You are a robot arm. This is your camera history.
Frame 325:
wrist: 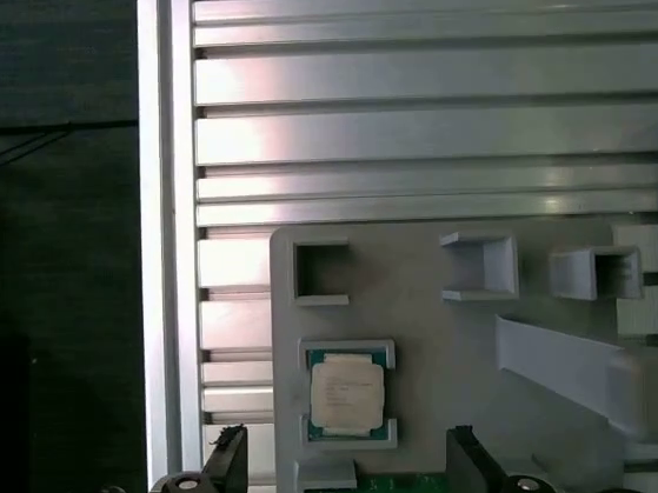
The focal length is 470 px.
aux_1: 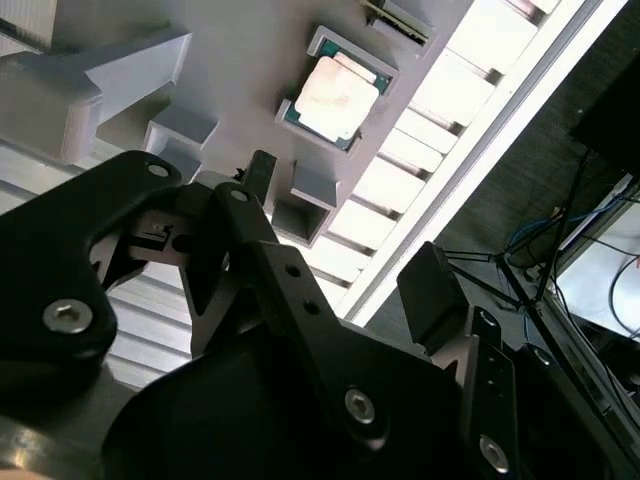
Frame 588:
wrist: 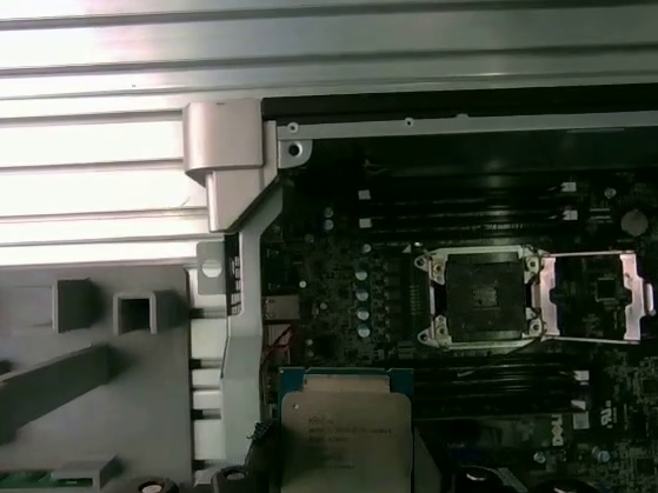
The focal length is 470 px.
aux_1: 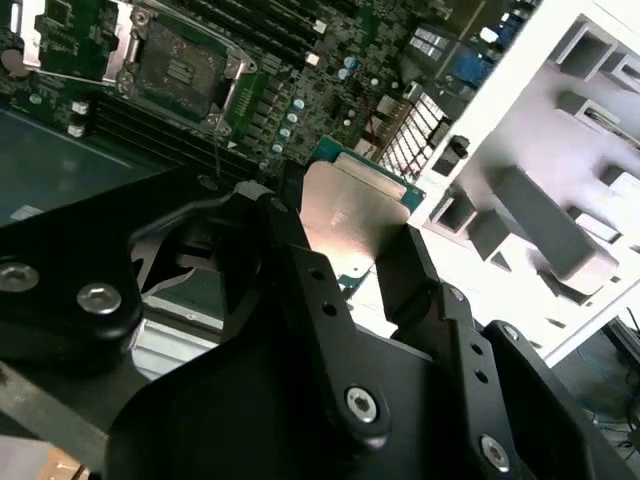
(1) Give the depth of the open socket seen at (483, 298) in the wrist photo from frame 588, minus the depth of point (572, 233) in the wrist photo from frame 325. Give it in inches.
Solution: 1.8 inches
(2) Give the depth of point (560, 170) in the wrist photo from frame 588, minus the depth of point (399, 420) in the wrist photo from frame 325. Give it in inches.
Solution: 2.3 inches
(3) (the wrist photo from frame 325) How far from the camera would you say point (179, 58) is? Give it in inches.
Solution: about 12.1 inches
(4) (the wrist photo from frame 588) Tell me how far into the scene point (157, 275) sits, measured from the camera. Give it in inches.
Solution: about 14.2 inches
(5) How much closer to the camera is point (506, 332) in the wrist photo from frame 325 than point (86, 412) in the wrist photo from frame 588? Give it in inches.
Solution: 2.8 inches
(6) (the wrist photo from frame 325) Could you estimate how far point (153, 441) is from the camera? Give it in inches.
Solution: about 11.6 inches
